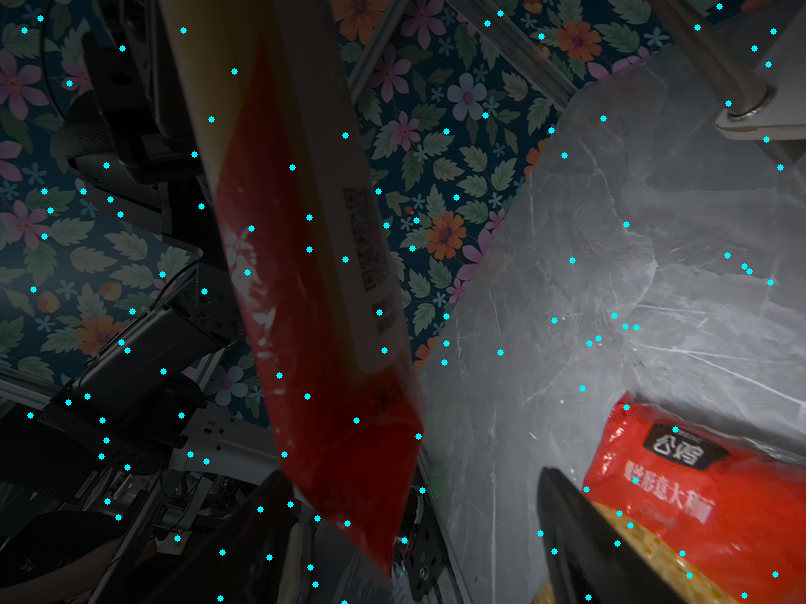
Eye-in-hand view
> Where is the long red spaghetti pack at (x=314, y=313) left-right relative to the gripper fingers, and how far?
left 20 millimetres
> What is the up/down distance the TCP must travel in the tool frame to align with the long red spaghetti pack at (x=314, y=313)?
up 52 millimetres
